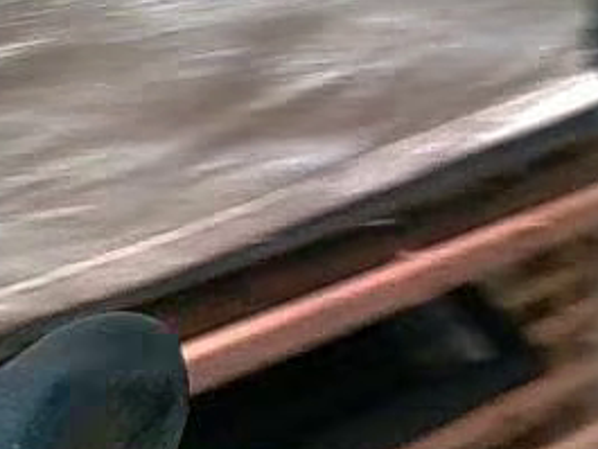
Pixel (511,43) sits 31.2 centimetres from the camera.
Pixel (64,41) sits 24.2 centimetres from the camera.
Of pixel (260,206) and pixel (7,95), the one in front from the camera's view is pixel (7,95).
The depth of pixel (5,170) is 25.1 centimetres.
The actual distance between pixel (7,95) and pixel (260,206) is close to 8.6 centimetres.
Pixel (197,240) lies at roughly 29.2 centimetres from the camera.
The actual distance between pixel (5,170) and pixel (513,242) is close to 18.7 centimetres.
Along the camera's viewing axis, pixel (513,242) is 34.9 centimetres out.
